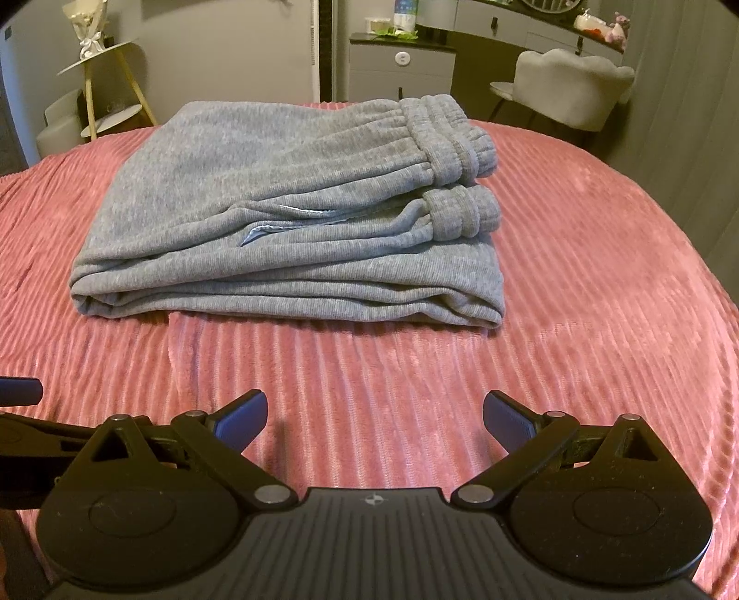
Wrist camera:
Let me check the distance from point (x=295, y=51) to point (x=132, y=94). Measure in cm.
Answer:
95.7
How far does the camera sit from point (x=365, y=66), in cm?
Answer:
105.6
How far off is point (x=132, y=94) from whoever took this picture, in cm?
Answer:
125.3
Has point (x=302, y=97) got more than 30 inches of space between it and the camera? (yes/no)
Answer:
yes
